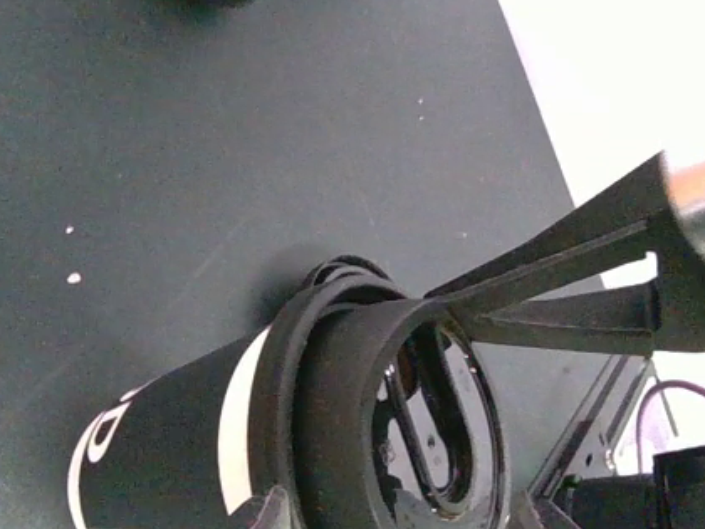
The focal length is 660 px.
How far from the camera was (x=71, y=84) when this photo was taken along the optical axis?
0.252 meters

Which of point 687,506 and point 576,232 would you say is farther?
point 687,506

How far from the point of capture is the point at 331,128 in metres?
0.366

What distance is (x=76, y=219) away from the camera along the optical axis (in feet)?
0.780

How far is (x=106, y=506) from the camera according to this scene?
0.184 metres

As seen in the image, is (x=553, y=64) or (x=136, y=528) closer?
(x=136, y=528)

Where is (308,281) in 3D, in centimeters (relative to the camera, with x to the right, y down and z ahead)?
(-1.9, 0.8, 29.3)

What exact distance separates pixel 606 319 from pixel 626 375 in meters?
0.492

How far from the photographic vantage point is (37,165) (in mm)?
233

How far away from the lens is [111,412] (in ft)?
0.675

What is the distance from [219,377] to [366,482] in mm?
50

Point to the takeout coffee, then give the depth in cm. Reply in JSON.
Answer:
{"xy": [168, 460], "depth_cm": 16.1}

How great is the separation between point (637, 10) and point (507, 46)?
0.418ft

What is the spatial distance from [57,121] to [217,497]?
161mm

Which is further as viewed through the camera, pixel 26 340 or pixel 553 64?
pixel 553 64

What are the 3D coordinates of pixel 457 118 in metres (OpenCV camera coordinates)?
(0.077, -0.107, 0.486)

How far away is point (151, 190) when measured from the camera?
265 millimetres

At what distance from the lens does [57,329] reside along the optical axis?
221 millimetres
